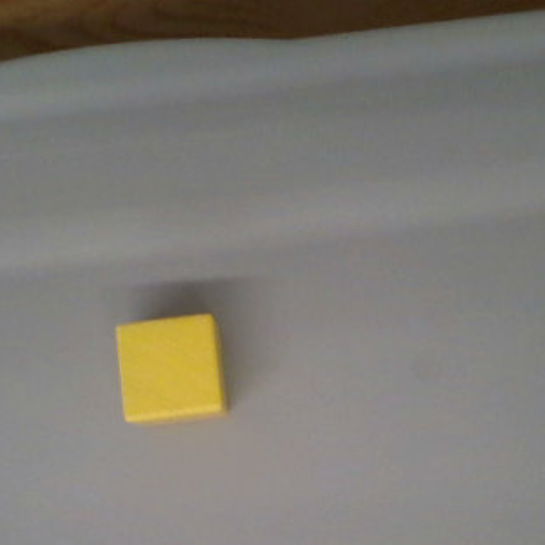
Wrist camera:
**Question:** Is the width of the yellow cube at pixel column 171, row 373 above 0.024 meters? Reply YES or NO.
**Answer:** YES.

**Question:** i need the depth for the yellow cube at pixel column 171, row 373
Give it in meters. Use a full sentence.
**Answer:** In camera coordinates, the yellow cube at pixel column 171, row 373 has a depth of 0.469 meters.

